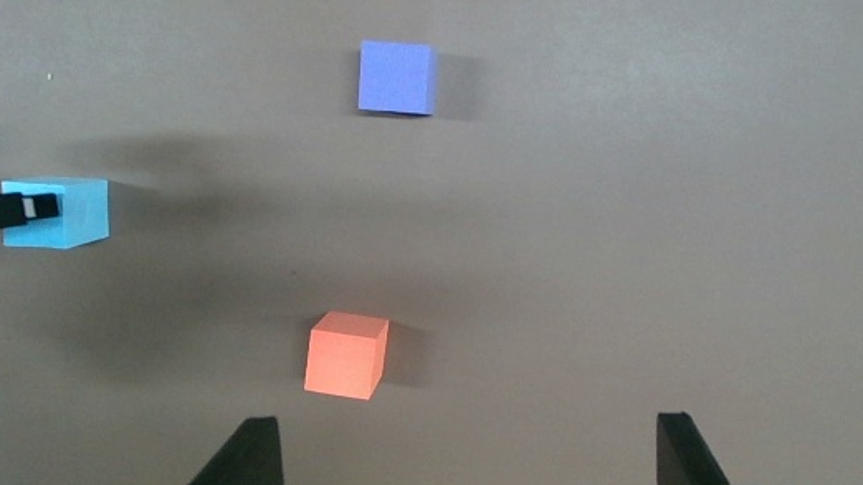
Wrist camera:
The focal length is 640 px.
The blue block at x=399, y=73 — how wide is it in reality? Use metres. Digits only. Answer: 0.065
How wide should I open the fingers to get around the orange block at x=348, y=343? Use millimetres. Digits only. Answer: 69
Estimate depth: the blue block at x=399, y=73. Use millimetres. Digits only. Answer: 561
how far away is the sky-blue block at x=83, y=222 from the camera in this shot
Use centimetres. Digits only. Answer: 59.9
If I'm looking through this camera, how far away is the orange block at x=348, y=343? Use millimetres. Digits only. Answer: 592
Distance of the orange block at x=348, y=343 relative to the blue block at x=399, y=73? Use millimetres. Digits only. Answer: 251
